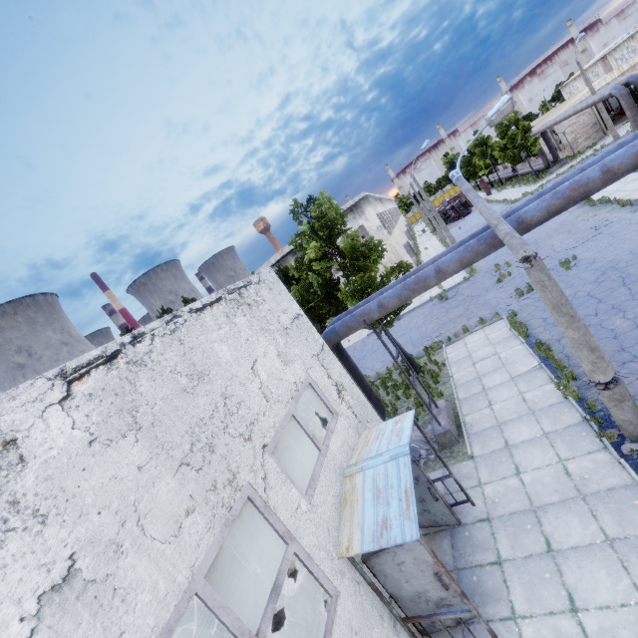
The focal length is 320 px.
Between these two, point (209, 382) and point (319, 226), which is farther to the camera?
point (319, 226)

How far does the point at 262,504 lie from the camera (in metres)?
4.92

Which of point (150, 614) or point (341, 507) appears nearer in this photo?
point (150, 614)

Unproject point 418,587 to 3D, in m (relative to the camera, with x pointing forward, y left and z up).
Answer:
(6.04, -1.88, -5.09)

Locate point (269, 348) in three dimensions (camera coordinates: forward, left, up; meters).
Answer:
(7.12, 1.10, -0.66)

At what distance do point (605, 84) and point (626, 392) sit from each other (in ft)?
156

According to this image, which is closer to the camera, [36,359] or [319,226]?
[319,226]

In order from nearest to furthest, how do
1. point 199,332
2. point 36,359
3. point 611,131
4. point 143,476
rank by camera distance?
point 143,476
point 199,332
point 611,131
point 36,359

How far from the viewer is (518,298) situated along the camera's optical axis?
1619 centimetres

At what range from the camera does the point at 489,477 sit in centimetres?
856

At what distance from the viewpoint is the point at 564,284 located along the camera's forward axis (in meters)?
14.6

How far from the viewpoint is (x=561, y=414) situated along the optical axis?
886 centimetres

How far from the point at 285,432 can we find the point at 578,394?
15.4 meters

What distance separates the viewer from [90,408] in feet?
12.0

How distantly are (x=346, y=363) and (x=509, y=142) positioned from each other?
4153 cm

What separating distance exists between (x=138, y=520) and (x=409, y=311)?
24103mm

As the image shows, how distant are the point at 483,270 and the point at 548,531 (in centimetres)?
1964

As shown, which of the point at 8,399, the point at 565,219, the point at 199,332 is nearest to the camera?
the point at 8,399

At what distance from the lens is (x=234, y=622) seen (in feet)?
12.4

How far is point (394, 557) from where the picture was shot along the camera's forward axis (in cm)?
593

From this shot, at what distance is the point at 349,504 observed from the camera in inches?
243

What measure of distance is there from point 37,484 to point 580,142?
2113 inches

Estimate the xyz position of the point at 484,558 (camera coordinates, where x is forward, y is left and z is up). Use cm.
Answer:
(694, -361, -522)
